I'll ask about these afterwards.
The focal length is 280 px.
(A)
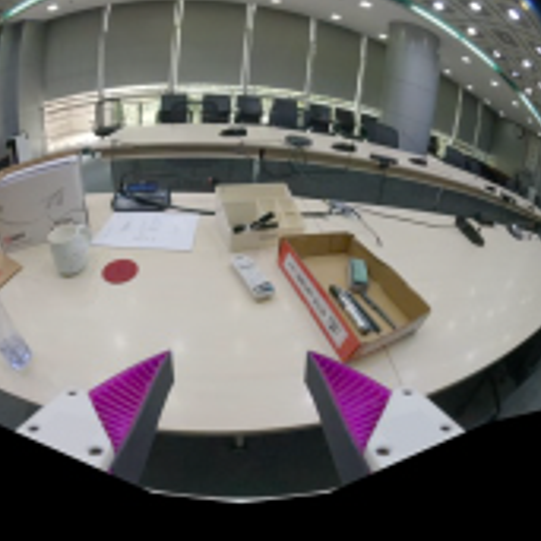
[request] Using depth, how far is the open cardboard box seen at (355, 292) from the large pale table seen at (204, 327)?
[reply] About 36 cm
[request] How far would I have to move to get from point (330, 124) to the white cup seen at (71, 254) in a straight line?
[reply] About 579 cm
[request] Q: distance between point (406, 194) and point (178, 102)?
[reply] About 379 cm
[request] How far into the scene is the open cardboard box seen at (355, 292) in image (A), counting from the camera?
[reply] About 64 cm
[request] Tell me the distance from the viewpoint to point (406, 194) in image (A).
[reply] About 259 cm
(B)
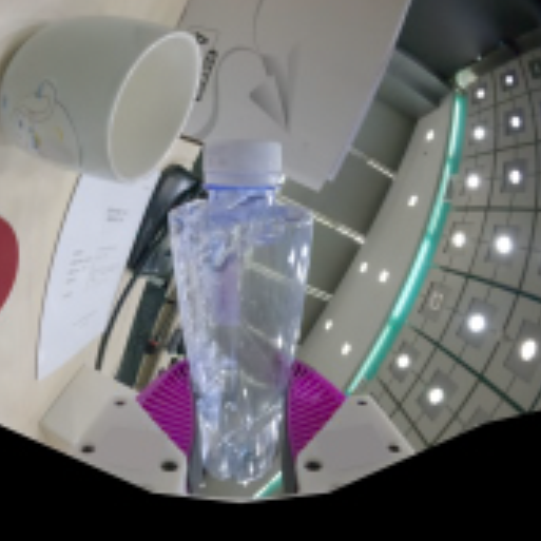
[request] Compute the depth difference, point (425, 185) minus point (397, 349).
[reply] About 60 cm
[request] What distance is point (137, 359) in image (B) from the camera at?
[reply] About 172 cm
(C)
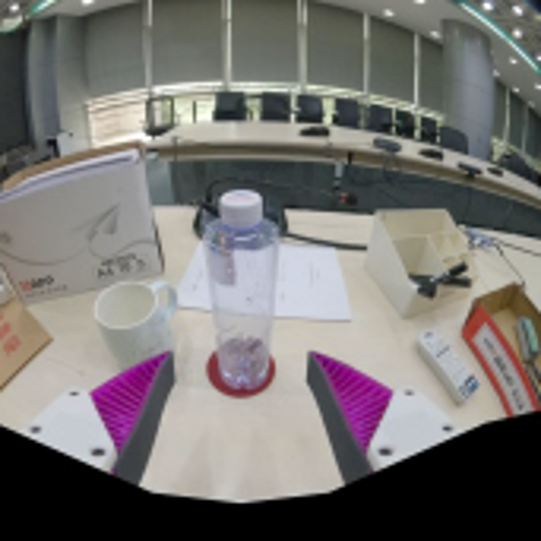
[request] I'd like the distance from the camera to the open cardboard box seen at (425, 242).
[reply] About 48 cm
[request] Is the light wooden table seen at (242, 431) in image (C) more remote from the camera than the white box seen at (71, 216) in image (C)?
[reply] No
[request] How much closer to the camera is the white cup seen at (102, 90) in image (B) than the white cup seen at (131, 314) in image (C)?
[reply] 27 cm
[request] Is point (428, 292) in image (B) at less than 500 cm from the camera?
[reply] Yes
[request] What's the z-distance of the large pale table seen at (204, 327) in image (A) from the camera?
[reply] About 51 cm
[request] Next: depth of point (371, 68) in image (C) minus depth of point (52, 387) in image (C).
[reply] About 383 cm
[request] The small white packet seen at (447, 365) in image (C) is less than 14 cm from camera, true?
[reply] No
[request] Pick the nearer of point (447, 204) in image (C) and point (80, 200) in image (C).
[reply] Point (80, 200) in image (C)
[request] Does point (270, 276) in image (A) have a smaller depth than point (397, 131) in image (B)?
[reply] Yes
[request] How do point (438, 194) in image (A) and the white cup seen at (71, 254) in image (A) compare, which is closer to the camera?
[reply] The white cup seen at (71, 254) in image (A)
